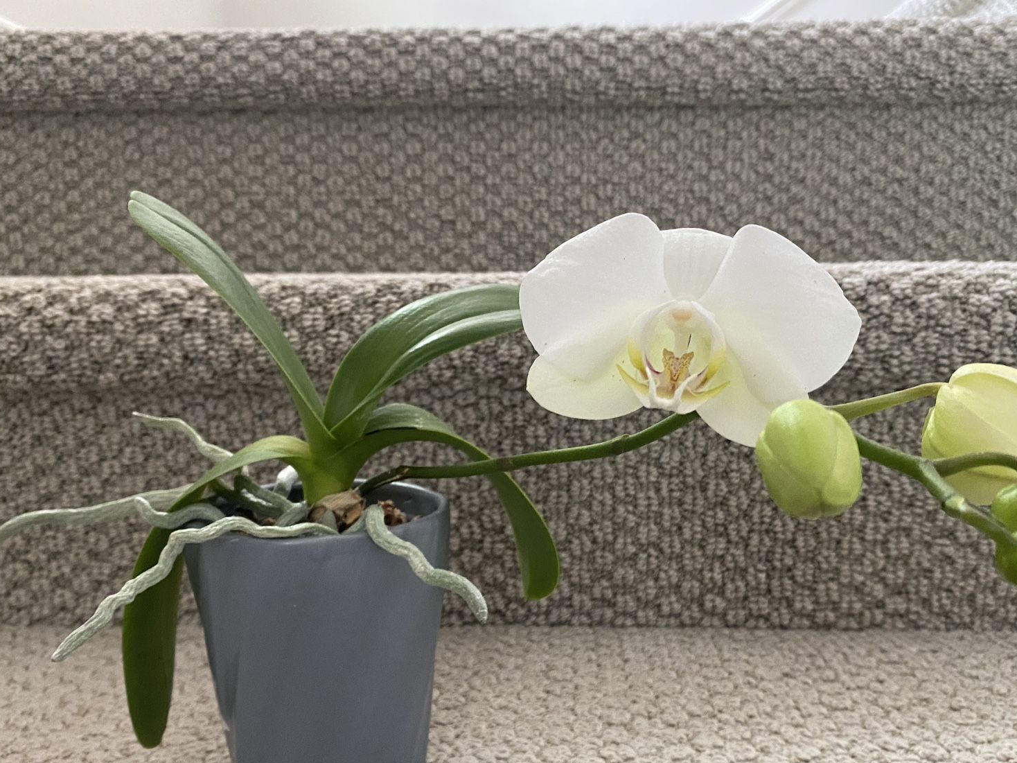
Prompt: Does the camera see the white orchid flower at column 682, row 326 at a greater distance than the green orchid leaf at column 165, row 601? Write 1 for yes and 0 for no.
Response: 0

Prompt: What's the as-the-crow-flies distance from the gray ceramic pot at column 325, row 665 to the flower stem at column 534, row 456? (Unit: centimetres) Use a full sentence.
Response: Taking depth into account, the gray ceramic pot at column 325, row 665 and the flower stem at column 534, row 456 are 10.4 centimetres apart.

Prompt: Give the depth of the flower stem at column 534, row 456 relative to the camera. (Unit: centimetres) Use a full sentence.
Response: The flower stem at column 534, row 456 lies at roughly 42.7 centimetres from the camera.

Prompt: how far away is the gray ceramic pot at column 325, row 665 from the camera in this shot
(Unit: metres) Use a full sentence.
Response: The gray ceramic pot at column 325, row 665 is at a depth of 0.432 metres.

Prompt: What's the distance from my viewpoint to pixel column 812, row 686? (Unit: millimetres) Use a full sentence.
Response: Looking through the camera, pixel column 812, row 686 is about 578 millimetres away.

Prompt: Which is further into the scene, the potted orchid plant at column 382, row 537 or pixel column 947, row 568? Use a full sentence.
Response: Of the potted orchid plant at column 382, row 537 and pixel column 947, row 568, the one sitting further away is pixel column 947, row 568.

